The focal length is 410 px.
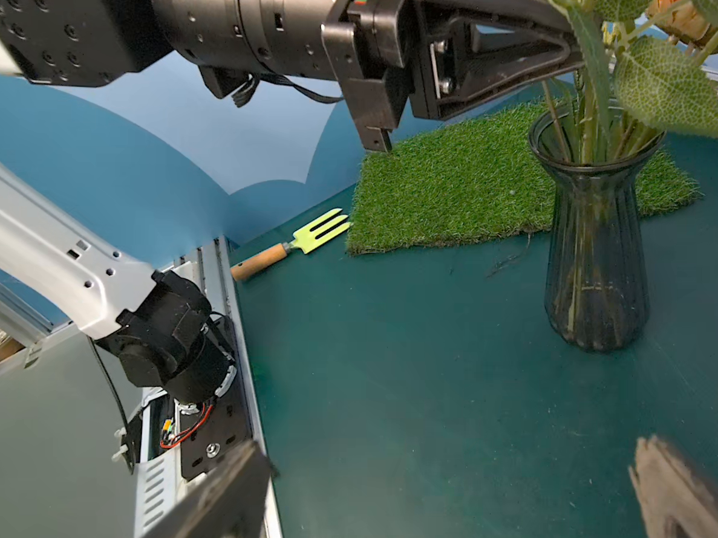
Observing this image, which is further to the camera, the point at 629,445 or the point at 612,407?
the point at 612,407

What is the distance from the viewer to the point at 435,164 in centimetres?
73.3

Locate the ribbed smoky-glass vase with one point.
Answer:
(595, 248)

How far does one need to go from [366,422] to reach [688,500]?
1.290 ft

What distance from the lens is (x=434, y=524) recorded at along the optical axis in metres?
0.349

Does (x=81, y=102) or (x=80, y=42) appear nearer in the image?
(x=80, y=42)

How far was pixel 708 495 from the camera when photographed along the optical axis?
65 millimetres

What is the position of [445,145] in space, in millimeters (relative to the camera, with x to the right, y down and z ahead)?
(173, -225, 767)

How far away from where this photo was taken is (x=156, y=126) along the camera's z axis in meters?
0.705

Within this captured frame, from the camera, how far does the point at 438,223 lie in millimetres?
612

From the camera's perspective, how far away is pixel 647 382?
1.126 feet

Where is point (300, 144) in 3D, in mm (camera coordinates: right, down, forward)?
(-99, -217, 784)

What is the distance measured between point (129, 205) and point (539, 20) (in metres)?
0.747

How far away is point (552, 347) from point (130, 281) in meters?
0.428

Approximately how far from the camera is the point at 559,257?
1.149 feet

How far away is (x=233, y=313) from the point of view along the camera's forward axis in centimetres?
65.2

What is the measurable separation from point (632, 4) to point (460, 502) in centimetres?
35.8

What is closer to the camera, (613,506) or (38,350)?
(613,506)
